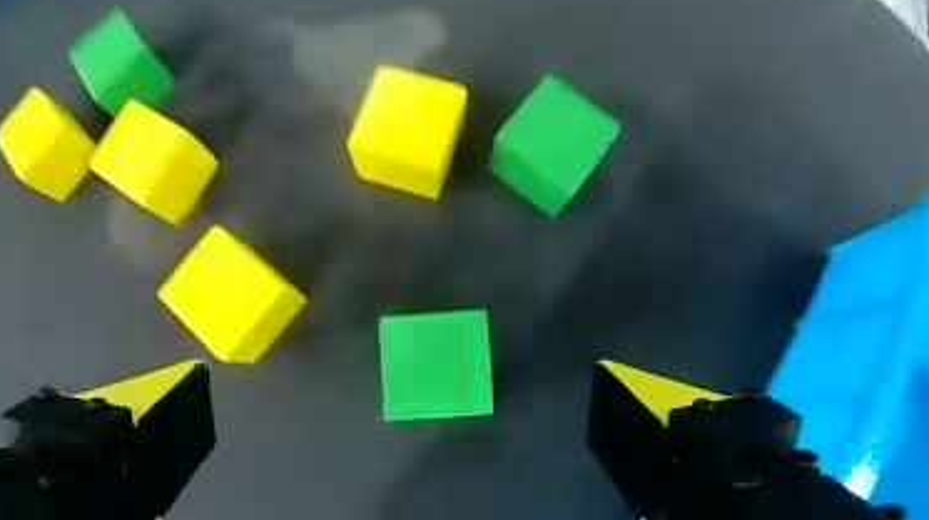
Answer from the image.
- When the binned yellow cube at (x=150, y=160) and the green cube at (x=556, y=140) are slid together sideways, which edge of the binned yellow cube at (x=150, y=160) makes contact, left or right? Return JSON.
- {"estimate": "right"}
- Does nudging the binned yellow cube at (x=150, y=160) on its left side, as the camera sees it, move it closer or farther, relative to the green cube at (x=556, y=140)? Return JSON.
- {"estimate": "closer"}
